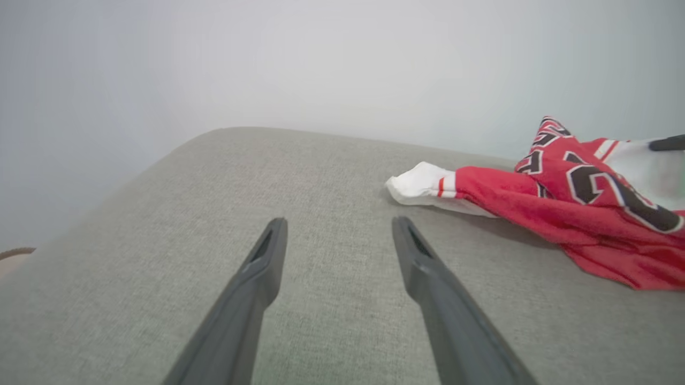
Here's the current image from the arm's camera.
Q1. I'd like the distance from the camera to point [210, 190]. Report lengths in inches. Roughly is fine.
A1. 12

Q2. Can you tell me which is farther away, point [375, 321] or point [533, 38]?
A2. point [533, 38]

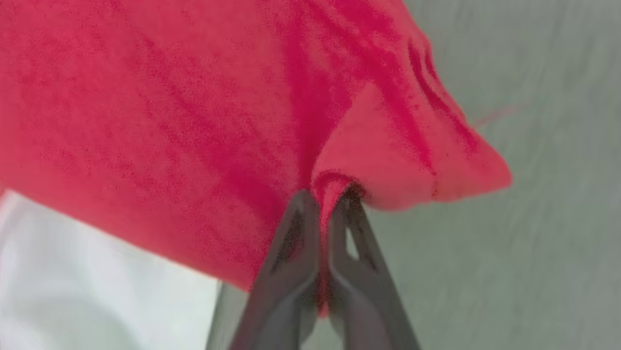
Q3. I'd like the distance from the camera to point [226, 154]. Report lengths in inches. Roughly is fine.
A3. 6

